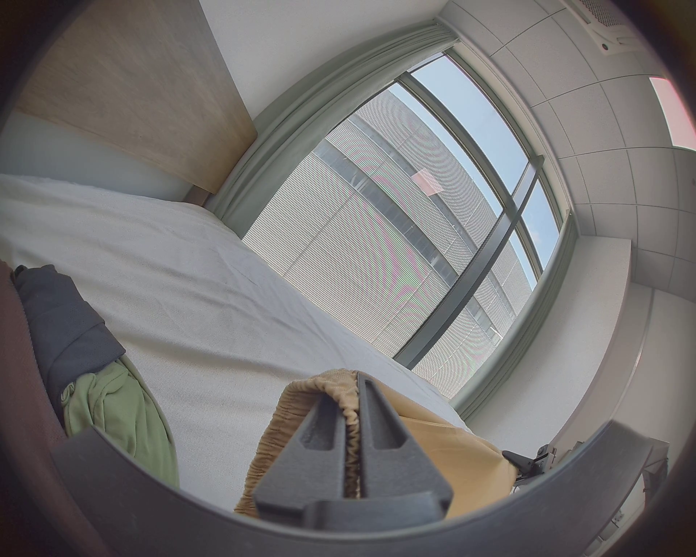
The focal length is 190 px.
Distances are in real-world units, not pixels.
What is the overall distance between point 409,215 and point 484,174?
2.834 feet

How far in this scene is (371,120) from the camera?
3.331ft

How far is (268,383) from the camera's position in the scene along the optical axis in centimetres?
27.8

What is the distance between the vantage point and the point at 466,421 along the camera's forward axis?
4.416ft

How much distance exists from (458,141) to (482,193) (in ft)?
1.533

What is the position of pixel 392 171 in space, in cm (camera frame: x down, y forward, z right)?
(-69.6, 110.5, 29.4)

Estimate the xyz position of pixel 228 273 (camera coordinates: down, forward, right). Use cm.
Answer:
(-1.7, 50.0, -35.0)

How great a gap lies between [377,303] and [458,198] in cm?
100.4

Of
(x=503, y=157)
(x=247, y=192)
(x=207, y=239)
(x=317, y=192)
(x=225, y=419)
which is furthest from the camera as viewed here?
(x=503, y=157)

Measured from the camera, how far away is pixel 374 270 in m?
1.198

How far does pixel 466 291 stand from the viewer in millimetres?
1235

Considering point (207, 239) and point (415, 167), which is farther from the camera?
point (415, 167)

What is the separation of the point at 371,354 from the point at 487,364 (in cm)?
125.1

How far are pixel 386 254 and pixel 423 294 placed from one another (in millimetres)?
422

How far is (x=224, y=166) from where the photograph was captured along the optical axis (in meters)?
0.713

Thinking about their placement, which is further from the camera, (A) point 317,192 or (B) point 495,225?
(B) point 495,225

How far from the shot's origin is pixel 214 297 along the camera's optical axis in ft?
1.159

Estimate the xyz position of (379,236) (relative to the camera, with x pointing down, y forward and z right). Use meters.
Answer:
(-0.266, 1.165, 0.204)

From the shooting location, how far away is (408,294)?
50.63 inches

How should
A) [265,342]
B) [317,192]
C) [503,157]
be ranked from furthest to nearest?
1. [503,157]
2. [317,192]
3. [265,342]

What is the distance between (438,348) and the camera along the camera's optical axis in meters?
1.300

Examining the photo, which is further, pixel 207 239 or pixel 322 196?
pixel 322 196

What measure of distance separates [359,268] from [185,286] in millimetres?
965
